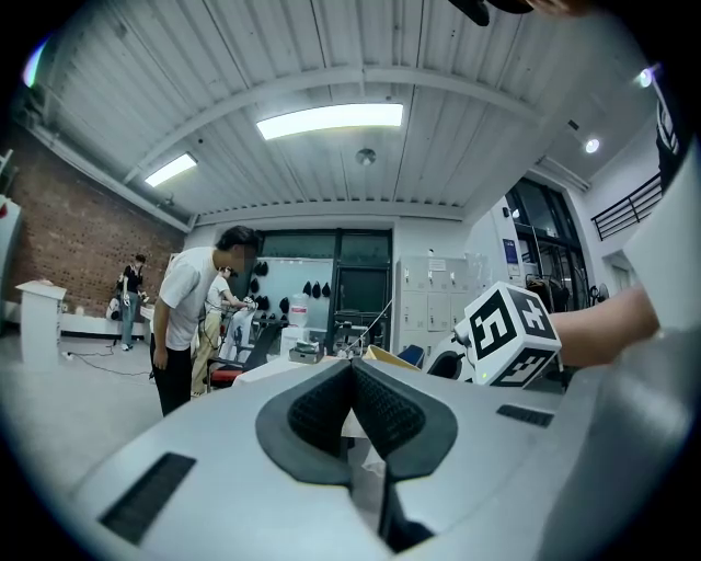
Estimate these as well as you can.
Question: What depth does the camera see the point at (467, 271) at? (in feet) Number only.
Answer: 7.5

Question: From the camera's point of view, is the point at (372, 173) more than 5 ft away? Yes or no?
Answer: Yes

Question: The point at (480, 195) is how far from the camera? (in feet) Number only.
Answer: 7.7

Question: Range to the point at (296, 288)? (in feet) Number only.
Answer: 10.9

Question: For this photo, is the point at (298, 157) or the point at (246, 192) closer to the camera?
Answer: point at (298, 157)

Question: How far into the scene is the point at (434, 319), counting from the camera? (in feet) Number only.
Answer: 7.2

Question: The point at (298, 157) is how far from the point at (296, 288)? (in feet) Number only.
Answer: 7.9

